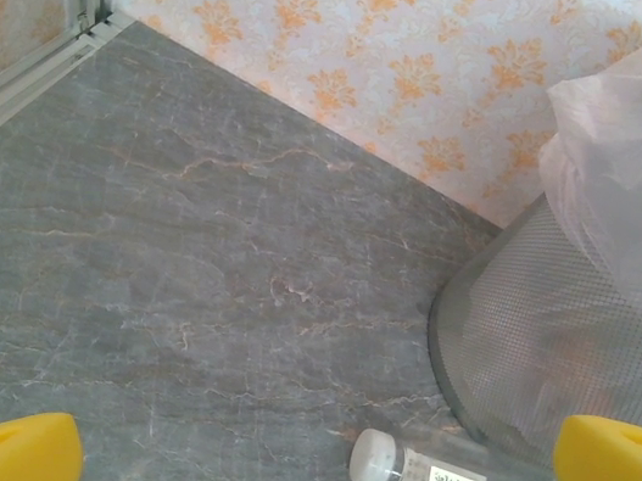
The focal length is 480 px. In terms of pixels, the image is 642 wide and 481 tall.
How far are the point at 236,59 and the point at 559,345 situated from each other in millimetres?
436

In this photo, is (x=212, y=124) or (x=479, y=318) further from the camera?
(x=212, y=124)

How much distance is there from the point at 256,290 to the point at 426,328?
0.17 m

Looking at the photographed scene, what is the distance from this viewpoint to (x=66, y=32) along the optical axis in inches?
20.69

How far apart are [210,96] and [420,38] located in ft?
0.73

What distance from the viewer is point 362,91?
0.52 metres

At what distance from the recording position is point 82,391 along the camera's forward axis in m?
0.32

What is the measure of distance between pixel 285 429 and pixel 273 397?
25 mm

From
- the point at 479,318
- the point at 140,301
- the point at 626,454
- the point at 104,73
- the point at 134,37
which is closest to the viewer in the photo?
the point at 626,454

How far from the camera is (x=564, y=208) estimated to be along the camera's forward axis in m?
0.30

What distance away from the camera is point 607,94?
0.29 metres

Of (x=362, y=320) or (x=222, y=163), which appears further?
(x=222, y=163)

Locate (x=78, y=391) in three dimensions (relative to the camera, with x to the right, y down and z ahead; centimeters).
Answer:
(-16.4, 10.2, 31.5)

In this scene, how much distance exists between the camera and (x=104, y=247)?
37.7 cm

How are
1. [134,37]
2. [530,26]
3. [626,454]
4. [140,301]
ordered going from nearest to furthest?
1. [626,454]
2. [140,301]
3. [530,26]
4. [134,37]

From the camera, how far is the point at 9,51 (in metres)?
0.48

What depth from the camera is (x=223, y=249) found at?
0.42m

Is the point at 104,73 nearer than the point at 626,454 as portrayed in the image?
No

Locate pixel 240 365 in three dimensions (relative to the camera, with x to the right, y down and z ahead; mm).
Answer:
(-62, 97, 367)

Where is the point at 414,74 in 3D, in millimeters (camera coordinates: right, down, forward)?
(95, -167, 493)

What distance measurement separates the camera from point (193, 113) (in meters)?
0.49

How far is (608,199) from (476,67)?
256mm

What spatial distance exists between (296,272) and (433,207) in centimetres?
20.0
